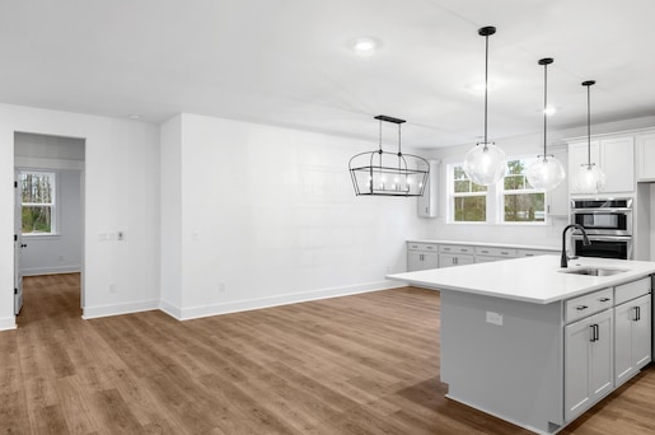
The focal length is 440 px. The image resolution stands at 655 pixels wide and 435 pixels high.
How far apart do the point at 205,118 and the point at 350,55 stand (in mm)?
2926

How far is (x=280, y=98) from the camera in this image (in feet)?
16.5

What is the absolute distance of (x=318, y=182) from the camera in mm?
7112

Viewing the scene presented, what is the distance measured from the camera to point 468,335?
305cm

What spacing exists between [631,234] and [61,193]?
11186mm

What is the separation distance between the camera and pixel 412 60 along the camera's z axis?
12.4 feet

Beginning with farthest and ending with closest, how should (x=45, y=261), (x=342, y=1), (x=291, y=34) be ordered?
(x=45, y=261)
(x=291, y=34)
(x=342, y=1)

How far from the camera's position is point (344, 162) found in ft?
24.5

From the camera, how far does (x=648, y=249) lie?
5657 mm

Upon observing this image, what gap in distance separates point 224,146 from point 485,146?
3.90m

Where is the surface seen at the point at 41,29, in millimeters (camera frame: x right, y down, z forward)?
(-2071, -1360, 3240)

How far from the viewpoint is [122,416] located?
119 inches

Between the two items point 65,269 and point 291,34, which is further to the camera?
point 65,269

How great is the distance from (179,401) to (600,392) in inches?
120

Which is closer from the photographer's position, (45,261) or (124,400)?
(124,400)

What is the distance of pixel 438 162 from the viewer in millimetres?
8479

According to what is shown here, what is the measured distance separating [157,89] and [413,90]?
276cm

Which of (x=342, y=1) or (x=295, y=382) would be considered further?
(x=295, y=382)

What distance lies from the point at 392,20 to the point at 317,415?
2.77 m

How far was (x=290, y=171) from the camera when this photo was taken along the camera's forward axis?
22.3ft

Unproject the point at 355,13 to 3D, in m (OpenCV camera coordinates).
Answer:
(0.19, -1.36, 2.91)

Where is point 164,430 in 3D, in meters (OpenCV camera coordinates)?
(-1.04, 1.36, 2.81)

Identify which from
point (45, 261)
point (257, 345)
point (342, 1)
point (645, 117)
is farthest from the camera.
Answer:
point (45, 261)
